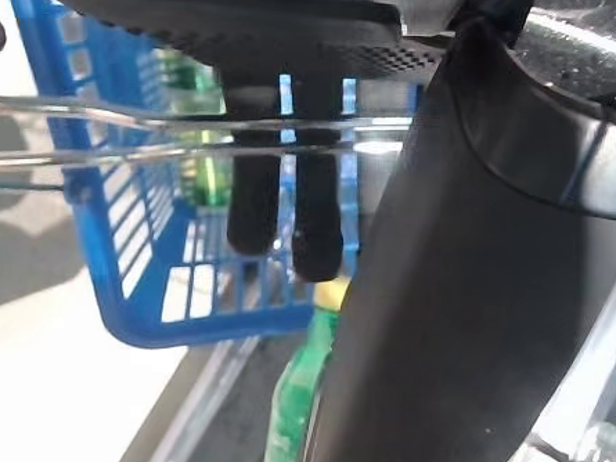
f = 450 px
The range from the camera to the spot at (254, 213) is 0.14 m.
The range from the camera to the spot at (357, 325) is 0.10 m.
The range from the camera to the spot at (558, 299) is 0.08 m.
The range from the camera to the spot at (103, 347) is 0.70 m.
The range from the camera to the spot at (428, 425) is 0.10 m.
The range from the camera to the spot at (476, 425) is 0.10 m.
